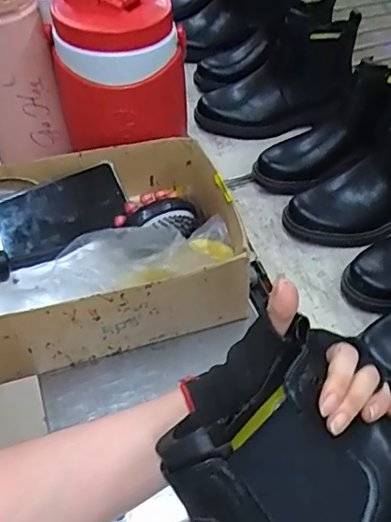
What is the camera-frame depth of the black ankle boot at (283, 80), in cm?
81.7
